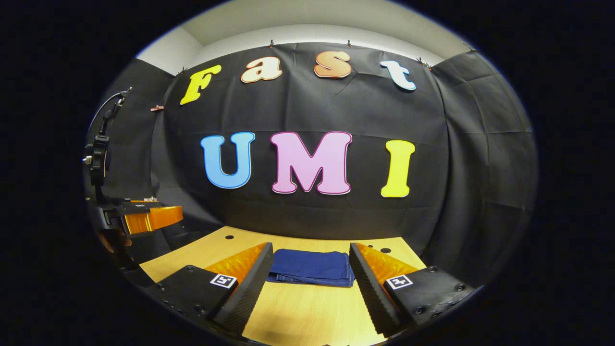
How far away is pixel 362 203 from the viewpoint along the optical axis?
0.686 m

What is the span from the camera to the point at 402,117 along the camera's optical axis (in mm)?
598

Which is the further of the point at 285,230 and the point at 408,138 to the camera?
the point at 285,230

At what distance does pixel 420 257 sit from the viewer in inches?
25.91

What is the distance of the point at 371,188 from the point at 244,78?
93.0cm

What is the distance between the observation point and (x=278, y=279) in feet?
1.444

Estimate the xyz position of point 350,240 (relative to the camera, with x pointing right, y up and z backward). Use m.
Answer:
(0.232, -0.399, -0.762)

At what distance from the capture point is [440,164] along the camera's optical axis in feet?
1.953

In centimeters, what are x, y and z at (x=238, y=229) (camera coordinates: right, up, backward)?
(-47.9, -40.7, -91.6)

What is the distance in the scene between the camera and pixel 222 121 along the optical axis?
27.00 inches

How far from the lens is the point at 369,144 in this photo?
63.9 cm

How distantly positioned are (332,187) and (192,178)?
86.0cm

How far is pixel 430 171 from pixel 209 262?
1.196m

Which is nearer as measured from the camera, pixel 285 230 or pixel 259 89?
pixel 259 89

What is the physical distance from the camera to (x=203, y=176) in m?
0.765

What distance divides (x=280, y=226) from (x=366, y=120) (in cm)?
76.0

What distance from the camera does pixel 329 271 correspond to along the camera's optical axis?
0.484m

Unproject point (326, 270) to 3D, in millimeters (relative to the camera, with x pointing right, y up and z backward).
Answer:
(71, -411, -489)

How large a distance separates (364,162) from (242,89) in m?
0.758

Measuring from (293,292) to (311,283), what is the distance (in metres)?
0.081
